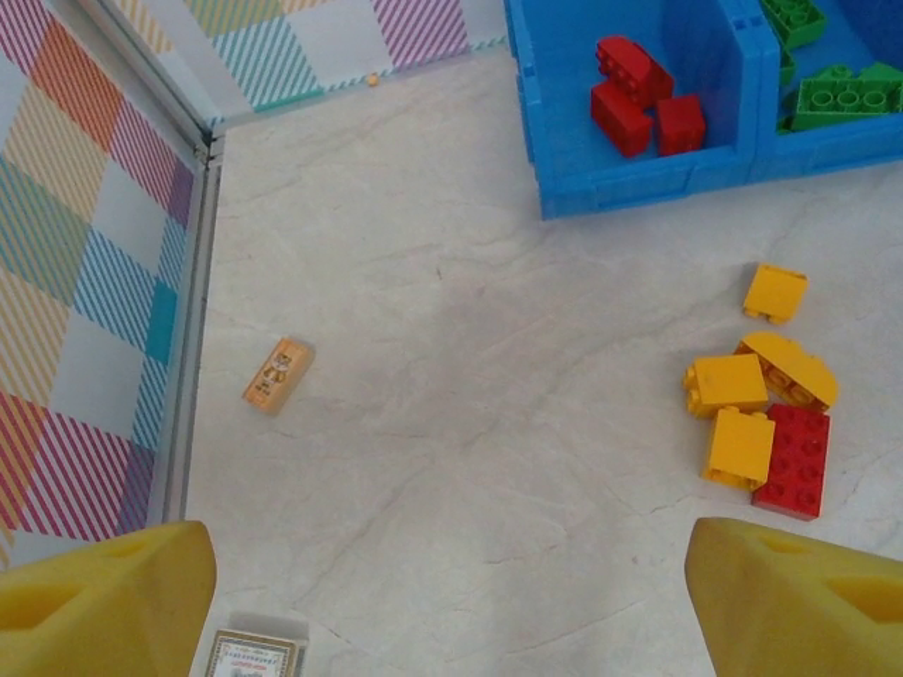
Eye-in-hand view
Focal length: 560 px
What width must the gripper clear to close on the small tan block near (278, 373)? Looks like 33mm.
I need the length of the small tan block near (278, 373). It's 63mm long.
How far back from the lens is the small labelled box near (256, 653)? Estimated at 353mm.
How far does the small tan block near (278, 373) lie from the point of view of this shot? Depth: 447mm.
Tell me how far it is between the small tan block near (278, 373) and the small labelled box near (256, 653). That's roughly 199mm.
